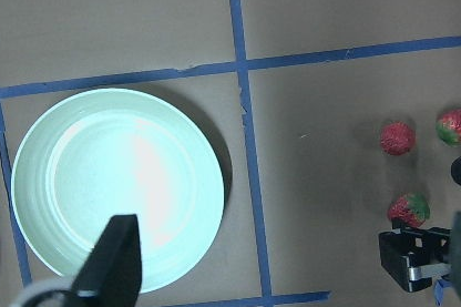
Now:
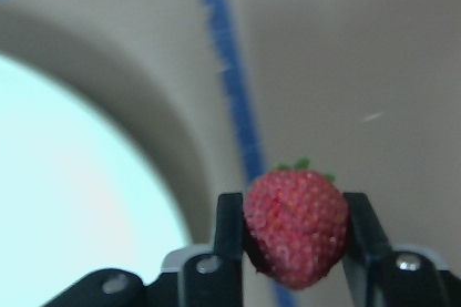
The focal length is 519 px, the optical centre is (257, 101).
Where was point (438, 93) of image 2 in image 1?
[330, 126]
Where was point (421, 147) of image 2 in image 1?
[324, 149]
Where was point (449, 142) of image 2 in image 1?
[335, 147]
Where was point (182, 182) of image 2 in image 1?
[222, 164]
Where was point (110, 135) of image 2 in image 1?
[199, 136]
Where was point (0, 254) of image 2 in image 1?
[131, 199]
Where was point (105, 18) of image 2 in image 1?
[199, 90]
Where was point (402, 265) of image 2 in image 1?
on the gripper
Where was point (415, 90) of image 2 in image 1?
[321, 124]
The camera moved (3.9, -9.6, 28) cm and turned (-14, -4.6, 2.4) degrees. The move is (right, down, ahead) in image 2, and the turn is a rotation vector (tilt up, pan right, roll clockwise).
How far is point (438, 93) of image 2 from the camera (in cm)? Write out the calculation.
Same point in image 1: (330, 126)
Lens distortion: small
Without the rotation = (330, 126) rotated by (14, 4.6, -2.4) degrees = (373, -7)
Shift in y = -7 - 93 = -100 px
Pixels from centre = -7 - 101 = -108 px
Depth = (focal length · move down - pixels from centre · move ahead) / shift = (519 · (-9.6) - (-108) · 28) / (-100) = (-4982.4 - (-3024)) / (-100) = -1958.4 / (-100) = 19.6 cm
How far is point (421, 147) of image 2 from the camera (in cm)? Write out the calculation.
Same point in image 1: (324, 149)
Lens distortion: small
Without the rotation = (324, 149) rotated by (14, 4.6, -2.4) degrees = (367, 17)
Shift in y = 17 - 147 = -130 px
Pixels from centre = 17 - 101 = -84 px
Depth = (focal length · move down - pixels from centre · move ahead) / shift = (519 · (-9.6) - (-84) · 28) / (-130) = (-4982.4 - (-2352)) / (-130) = -2630.4 / (-130) = 20.2 cm
